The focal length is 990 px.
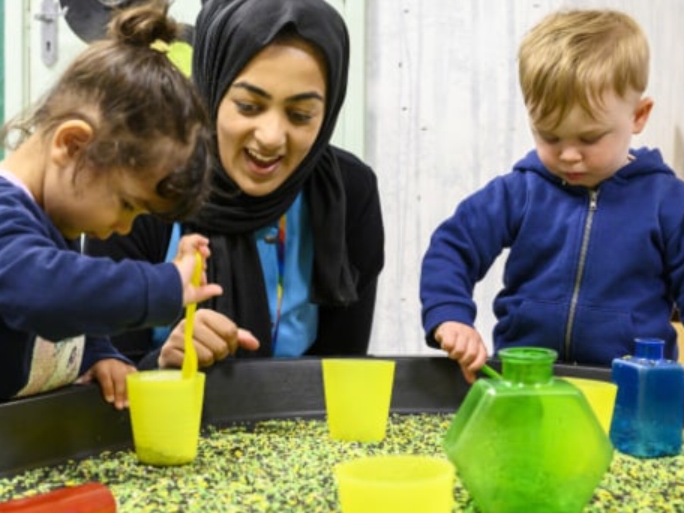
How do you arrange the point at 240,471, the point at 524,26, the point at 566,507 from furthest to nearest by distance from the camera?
the point at 524,26 > the point at 240,471 > the point at 566,507

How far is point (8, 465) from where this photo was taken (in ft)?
2.76

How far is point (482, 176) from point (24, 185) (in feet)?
5.69

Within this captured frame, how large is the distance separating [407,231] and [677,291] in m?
1.32

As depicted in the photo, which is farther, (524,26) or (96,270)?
(524,26)

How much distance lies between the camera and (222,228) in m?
1.35

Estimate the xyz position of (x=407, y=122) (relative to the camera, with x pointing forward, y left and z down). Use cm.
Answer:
(259, -17, -35)

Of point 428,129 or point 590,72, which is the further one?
point 428,129

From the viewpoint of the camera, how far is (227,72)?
4.22ft

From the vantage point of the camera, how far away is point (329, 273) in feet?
4.54

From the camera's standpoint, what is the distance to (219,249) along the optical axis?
1.36 meters

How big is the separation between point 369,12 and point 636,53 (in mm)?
1367

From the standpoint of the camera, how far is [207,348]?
3.52 ft

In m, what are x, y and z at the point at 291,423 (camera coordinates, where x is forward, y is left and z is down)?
(1.08, 0.05, 0.18)

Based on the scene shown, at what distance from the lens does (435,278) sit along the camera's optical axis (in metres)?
1.29

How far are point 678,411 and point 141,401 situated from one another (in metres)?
0.51

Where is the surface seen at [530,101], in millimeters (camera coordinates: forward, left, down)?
(1315, -249, -205)

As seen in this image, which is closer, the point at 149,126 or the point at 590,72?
the point at 149,126

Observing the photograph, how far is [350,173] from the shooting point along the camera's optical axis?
1523 mm

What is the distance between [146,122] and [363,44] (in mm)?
1739

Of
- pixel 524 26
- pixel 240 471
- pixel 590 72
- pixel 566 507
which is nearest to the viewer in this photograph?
pixel 566 507

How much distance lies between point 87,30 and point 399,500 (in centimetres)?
257

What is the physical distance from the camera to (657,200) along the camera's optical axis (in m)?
1.32
